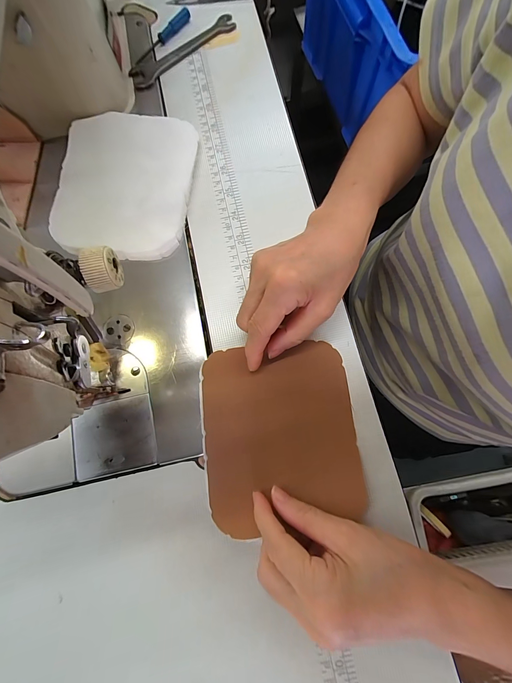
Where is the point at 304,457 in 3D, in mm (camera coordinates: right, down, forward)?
(37, 88, 230)

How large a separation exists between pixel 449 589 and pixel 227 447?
0.511 ft

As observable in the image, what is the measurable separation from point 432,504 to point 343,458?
0.72m

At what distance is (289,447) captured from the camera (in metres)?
0.23

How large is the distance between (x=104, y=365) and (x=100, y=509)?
0.11 metres

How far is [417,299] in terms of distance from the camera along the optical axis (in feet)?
0.85

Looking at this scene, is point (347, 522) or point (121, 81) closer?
point (347, 522)

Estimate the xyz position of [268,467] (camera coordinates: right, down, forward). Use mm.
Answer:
(10, 96, 230)

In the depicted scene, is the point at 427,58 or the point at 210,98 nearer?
the point at 427,58

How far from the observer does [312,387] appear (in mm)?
244

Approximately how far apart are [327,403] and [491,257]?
0.479 ft

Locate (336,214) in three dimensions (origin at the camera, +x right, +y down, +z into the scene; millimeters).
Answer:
(61, -97, 231)

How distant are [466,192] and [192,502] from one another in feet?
0.93

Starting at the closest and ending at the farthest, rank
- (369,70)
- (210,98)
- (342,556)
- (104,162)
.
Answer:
(342,556), (104,162), (210,98), (369,70)

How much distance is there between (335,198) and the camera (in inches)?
9.60

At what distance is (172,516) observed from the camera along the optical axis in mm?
230

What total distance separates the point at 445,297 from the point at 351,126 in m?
0.50

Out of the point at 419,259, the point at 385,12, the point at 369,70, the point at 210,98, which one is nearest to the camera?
the point at 419,259

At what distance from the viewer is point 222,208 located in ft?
0.94

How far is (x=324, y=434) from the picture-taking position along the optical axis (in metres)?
0.23

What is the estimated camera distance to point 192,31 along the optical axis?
0.33 metres

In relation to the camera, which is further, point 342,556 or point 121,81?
point 121,81

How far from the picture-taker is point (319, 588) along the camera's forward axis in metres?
0.16
